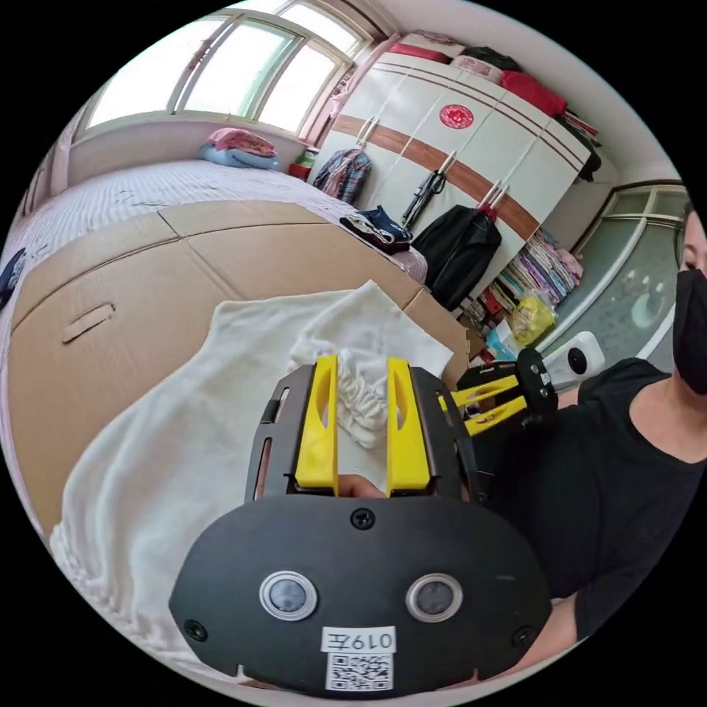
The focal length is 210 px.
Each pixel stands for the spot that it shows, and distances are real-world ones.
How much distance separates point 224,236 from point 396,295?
2.071ft

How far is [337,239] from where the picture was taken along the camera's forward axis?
87.8 centimetres

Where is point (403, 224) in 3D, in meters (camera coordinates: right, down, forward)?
(0.583, -1.655, 2.221)

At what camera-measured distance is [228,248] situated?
0.474 metres

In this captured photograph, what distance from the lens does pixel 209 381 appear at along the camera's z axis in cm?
24.7

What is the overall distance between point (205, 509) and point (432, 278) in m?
2.643

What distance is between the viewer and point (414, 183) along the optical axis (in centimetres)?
196.0

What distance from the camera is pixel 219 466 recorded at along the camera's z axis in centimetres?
19.9

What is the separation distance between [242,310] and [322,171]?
306.0 cm

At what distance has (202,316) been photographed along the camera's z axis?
0.320 m

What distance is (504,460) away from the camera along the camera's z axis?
39.0 cm

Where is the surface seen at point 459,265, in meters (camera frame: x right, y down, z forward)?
(1.157, -1.050, 2.051)

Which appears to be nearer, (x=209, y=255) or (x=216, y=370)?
(x=216, y=370)

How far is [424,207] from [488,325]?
180.5 centimetres

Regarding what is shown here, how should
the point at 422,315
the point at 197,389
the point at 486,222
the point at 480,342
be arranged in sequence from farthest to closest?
the point at 480,342 > the point at 486,222 > the point at 422,315 > the point at 197,389

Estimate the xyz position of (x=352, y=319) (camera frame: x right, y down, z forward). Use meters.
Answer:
(-0.010, -0.094, 0.501)

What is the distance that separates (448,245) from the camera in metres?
2.033

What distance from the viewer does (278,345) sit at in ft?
1.153

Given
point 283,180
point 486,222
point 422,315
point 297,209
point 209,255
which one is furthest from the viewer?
point 486,222

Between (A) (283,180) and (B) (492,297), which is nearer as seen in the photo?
(A) (283,180)

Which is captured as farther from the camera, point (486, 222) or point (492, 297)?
point (492, 297)

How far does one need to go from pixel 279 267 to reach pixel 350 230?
849mm

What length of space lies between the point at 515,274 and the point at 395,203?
1.758m
